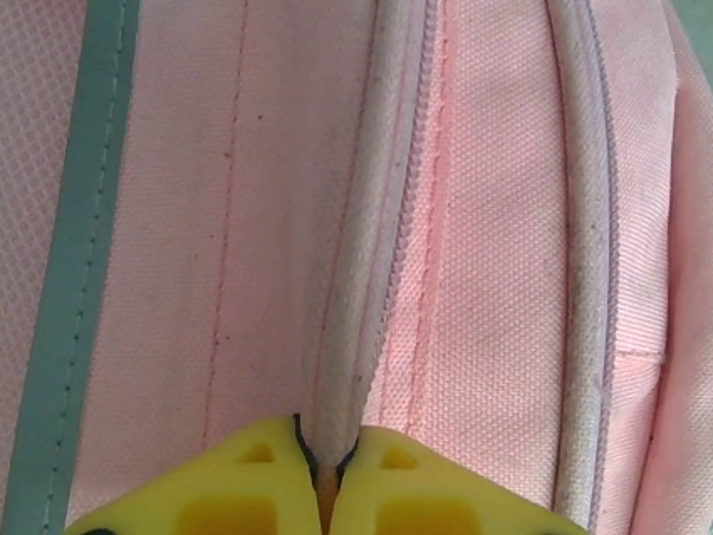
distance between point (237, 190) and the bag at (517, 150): 5cm
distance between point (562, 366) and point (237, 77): 8cm
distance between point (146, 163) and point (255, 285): 3cm
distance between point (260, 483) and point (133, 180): 6cm
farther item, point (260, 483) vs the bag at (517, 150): the bag at (517, 150)
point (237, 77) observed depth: 11cm
